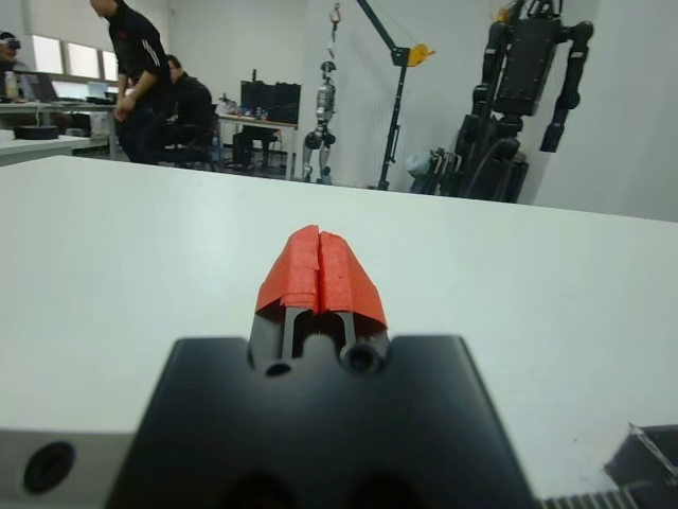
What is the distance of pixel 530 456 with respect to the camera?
13.7cm

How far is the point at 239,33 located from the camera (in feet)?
13.61

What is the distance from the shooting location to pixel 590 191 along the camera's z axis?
2536 mm

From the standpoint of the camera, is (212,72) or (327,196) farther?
(212,72)

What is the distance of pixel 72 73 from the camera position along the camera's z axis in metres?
3.80

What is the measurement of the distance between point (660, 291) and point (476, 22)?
12.498ft

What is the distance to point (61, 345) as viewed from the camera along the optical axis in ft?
0.55

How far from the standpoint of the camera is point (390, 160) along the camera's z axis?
12.217ft

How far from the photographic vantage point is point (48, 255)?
0.840 feet

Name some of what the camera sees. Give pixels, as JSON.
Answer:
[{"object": "black lid", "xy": [645, 466]}]

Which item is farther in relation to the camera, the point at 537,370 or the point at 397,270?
the point at 397,270

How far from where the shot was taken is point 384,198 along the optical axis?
61.0 cm

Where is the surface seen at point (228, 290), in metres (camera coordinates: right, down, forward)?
(-0.067, 0.017, 0.237)

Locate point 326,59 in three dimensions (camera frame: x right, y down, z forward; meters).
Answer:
(0.090, -2.288, 3.527)

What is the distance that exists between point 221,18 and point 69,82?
2.06 metres

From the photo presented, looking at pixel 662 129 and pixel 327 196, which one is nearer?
pixel 327 196

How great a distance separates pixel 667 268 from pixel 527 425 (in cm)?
44.8

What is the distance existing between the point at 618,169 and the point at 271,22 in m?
4.04
